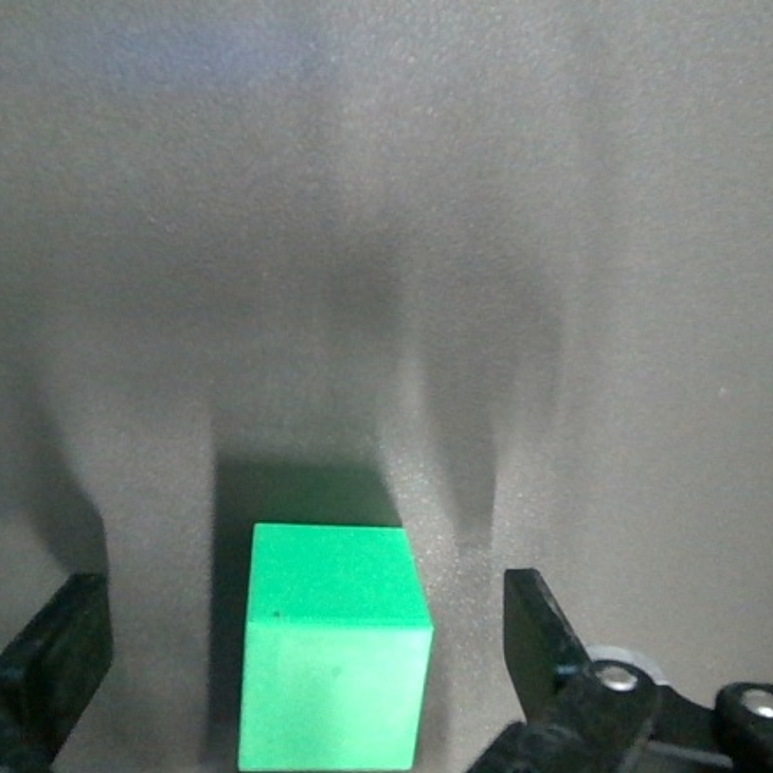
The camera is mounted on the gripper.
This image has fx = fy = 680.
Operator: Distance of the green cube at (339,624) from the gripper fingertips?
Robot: 1.7 inches.
